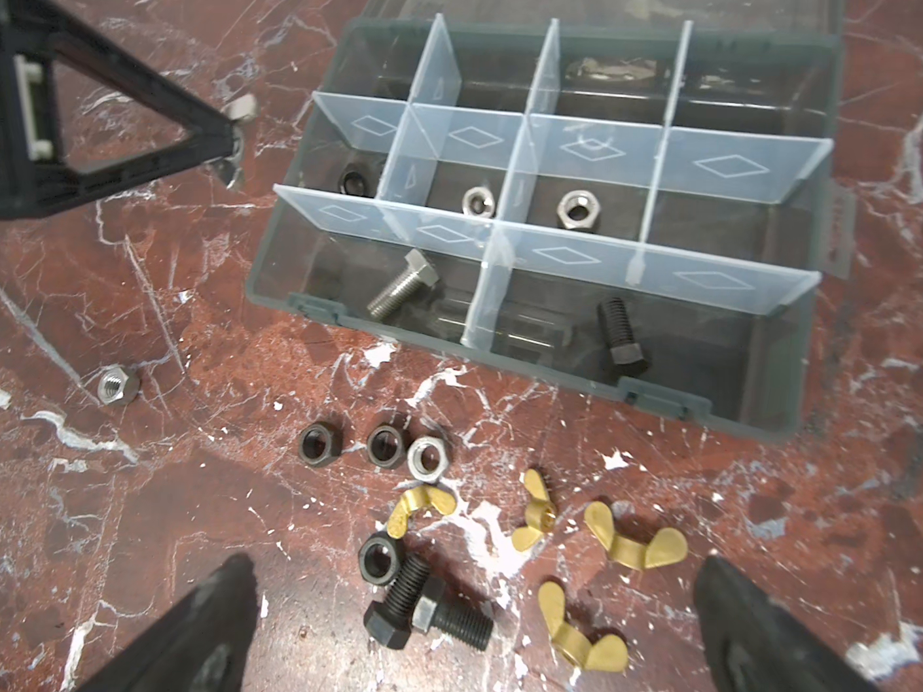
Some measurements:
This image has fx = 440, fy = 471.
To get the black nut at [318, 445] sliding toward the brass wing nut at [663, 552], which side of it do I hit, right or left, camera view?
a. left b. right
a. left
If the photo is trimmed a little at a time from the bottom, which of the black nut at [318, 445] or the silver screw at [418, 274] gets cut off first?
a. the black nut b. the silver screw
a. the black nut
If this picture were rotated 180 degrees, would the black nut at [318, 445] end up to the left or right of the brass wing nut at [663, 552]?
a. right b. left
a. right
